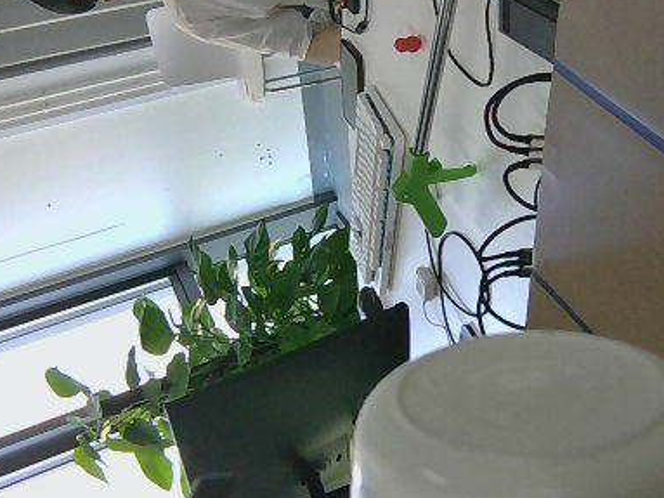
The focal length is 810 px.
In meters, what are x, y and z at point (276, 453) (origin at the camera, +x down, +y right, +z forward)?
(0.263, -0.070, 1.075)

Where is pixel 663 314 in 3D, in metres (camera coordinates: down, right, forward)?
(0.054, 0.267, 0.632)

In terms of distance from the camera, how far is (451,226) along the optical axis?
114.8cm

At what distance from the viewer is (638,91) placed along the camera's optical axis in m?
0.568

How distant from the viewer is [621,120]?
0.598 m

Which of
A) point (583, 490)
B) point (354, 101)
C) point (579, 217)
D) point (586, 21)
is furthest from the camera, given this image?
point (354, 101)

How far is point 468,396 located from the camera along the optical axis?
0.404ft

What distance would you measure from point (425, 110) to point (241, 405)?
1.353ft

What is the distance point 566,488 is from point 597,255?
2.051 ft

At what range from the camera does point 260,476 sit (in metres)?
1.091

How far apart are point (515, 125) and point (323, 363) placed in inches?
14.95

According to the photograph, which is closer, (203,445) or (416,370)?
(416,370)

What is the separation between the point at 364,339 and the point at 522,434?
3.019 ft

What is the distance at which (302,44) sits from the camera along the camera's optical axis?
5.546 ft

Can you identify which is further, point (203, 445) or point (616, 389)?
point (203, 445)

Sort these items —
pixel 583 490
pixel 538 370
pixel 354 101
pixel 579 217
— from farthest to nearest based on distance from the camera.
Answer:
pixel 354 101
pixel 579 217
pixel 538 370
pixel 583 490

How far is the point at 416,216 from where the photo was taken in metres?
1.276

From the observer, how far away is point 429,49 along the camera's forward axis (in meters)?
1.034

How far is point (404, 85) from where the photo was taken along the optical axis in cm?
114.7

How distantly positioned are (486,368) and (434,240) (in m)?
1.104

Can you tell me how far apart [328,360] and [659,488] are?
92.1cm

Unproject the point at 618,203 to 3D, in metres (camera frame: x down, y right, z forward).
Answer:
(-0.036, 0.233, 0.639)

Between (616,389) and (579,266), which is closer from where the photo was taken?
(616,389)
